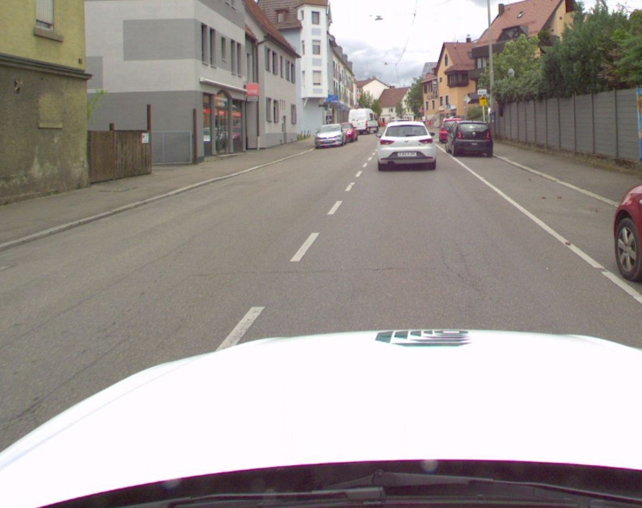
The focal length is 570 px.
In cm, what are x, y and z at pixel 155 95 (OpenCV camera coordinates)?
(-651, -629, 2338)

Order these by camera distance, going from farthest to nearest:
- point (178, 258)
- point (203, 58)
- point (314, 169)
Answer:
point (203, 58) > point (314, 169) > point (178, 258)

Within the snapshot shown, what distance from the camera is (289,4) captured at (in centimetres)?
5710

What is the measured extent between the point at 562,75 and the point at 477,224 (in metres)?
12.2

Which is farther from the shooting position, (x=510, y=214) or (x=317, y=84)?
(x=317, y=84)

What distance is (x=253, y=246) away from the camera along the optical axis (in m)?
7.46

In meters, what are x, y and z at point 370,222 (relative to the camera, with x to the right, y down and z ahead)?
(0.77, -0.45, 8.49)

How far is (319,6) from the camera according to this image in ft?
179

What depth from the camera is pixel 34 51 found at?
13130mm

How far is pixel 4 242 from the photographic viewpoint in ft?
30.5

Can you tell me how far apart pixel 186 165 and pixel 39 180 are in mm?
9710

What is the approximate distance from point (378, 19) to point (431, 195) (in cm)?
2473

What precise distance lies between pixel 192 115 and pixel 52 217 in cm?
1297

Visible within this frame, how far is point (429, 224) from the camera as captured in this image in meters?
8.23

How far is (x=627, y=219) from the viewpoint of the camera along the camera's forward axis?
5148 mm

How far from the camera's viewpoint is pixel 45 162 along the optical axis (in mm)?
13942

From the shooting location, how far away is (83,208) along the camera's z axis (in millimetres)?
12242

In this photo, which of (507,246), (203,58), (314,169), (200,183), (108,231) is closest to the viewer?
(507,246)

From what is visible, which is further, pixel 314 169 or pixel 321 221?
pixel 314 169

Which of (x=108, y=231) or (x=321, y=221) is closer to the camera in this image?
(x=321, y=221)

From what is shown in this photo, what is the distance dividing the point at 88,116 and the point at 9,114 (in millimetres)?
3485

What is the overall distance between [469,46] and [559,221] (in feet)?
237

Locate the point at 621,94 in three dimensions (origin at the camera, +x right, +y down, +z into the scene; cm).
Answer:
(792, -397, 1348)
